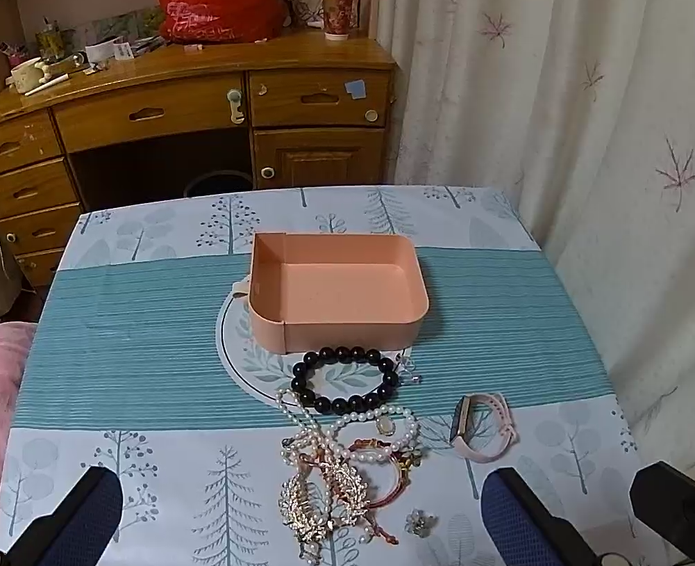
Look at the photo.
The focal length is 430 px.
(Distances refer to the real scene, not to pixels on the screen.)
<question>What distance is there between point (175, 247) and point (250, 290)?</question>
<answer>Somewhere around 6.8 inches.</answer>
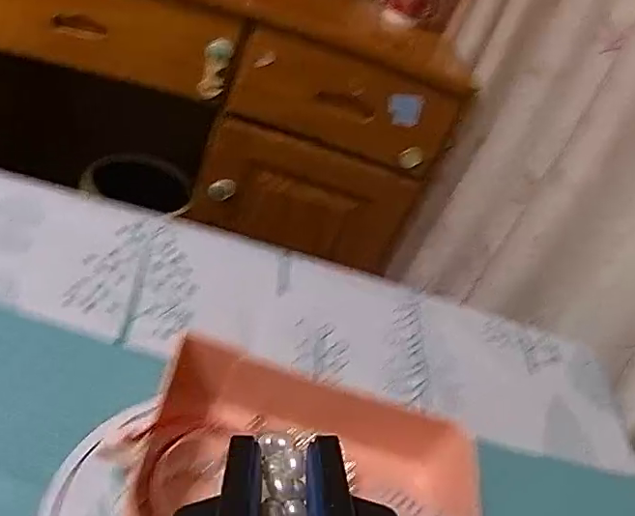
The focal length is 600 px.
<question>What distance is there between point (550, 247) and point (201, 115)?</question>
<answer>Somewhere around 25.0 inches.</answer>
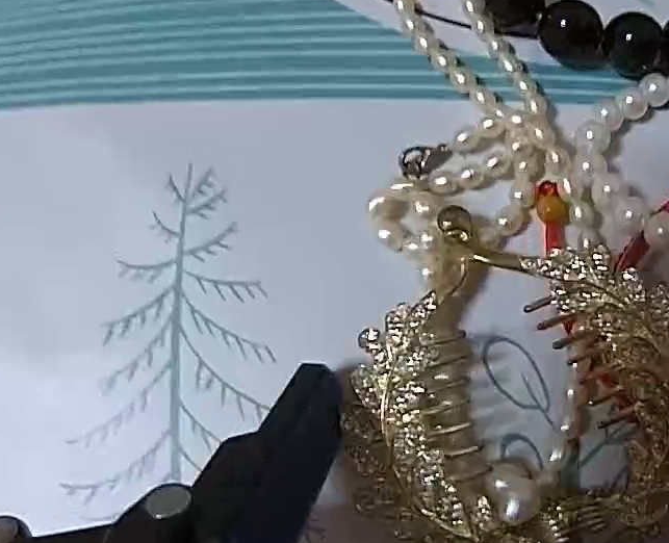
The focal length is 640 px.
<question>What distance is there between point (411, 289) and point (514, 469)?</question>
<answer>Somewhere around 1.7 inches.</answer>
